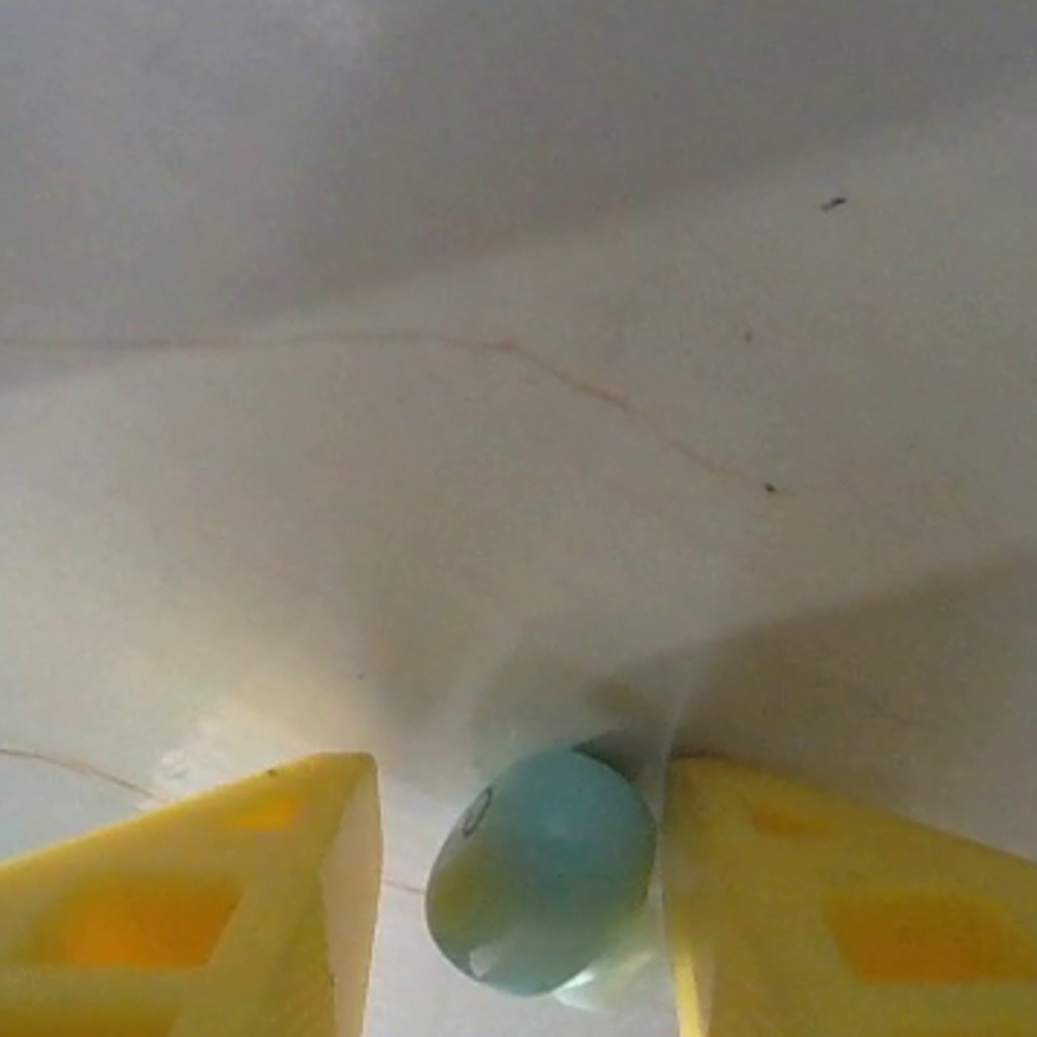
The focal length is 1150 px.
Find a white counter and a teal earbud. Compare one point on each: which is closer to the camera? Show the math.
White counter: pixel (745, 140), depth ~ 5.8 cm
Teal earbud: pixel (544, 872), depth ~ 8.2 cm
Depths: 5.8 < 8.2
Answer: white counter
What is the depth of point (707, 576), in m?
0.077
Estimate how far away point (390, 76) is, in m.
0.059
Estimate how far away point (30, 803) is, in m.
0.115
